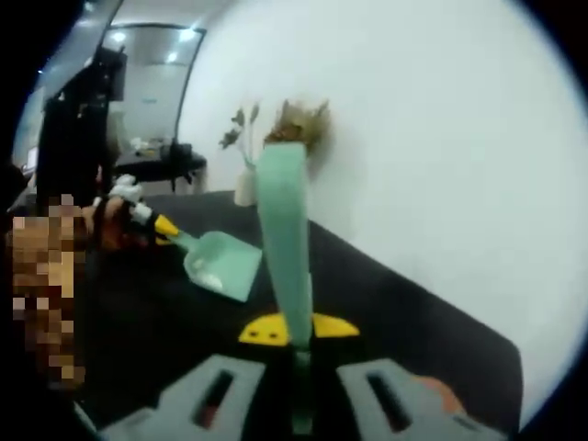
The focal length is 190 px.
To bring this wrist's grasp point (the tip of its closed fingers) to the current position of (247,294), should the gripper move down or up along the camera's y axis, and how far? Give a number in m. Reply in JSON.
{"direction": "down", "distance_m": 0.064}

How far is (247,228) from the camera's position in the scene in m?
0.495

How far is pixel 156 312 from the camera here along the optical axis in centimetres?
20.0

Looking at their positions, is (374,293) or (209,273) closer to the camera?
(209,273)

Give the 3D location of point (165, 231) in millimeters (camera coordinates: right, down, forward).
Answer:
(-242, 18, 283)

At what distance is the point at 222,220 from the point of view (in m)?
0.496

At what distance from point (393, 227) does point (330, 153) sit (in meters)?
0.282

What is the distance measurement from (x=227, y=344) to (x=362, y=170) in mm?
497

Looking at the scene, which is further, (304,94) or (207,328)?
(304,94)

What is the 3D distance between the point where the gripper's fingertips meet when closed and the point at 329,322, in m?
0.034

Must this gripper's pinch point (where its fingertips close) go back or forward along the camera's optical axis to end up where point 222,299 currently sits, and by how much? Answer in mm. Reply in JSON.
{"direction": "forward", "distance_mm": 142}

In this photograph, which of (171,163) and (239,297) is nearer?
(239,297)

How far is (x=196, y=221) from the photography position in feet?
1.497

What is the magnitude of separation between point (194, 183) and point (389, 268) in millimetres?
1535

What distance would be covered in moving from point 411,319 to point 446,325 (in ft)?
0.344

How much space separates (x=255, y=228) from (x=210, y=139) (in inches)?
38.14

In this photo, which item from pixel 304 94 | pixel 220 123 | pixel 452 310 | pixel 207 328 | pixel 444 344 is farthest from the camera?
pixel 220 123

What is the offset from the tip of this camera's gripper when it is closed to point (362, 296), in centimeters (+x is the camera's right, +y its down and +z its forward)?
(11.1, 9.4, 22.7)

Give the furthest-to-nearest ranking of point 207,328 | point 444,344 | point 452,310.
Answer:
point 452,310 → point 444,344 → point 207,328

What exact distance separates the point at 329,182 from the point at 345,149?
0.375ft

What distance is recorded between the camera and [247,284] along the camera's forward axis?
1.035 feet

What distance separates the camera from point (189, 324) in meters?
0.209

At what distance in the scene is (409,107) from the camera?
36.5 cm

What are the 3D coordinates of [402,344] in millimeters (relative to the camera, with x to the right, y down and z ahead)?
(175, 210, 249)

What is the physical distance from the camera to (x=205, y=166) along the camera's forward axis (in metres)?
1.220

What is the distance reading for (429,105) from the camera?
12.91 inches

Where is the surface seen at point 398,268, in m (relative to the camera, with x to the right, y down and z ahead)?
(0.261, 0.126, 0.464)
